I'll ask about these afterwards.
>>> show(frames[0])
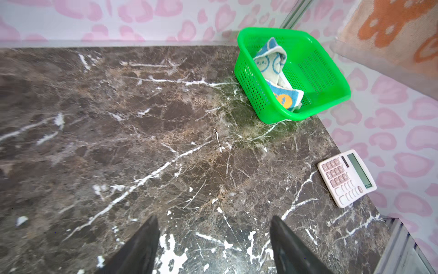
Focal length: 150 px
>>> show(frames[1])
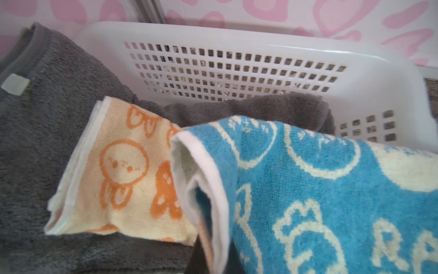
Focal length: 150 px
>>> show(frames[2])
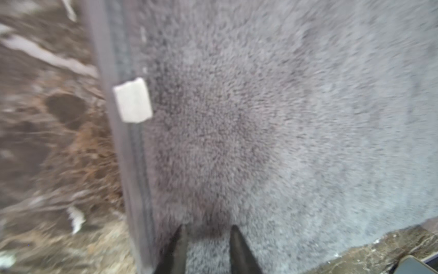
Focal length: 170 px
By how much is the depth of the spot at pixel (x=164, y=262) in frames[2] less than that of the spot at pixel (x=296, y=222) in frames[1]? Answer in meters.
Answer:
0.023 meters
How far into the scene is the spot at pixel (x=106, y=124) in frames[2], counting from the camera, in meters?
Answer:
approximately 0.086 meters
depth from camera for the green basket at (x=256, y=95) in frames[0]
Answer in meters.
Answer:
approximately 0.397 meters
